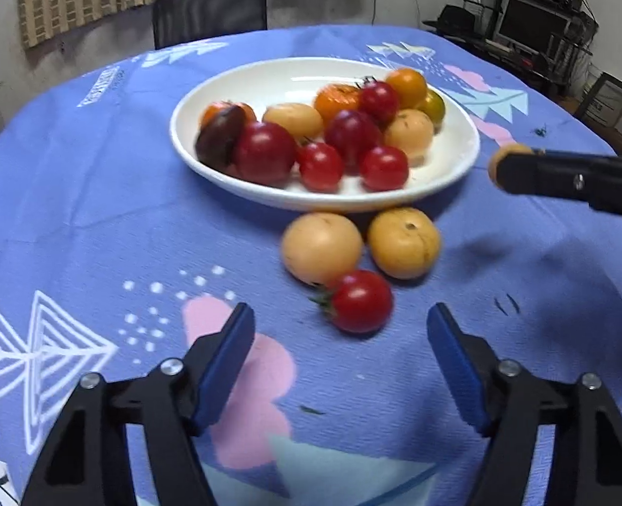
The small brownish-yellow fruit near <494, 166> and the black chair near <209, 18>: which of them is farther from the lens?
the black chair
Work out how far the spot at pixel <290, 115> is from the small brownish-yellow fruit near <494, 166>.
roughly 138 millimeters
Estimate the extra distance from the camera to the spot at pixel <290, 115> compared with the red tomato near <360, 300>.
roughly 65 millimeters
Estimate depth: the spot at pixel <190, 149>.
roughly 198 millimeters
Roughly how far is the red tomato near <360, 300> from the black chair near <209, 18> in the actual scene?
roughly 1157 millimeters
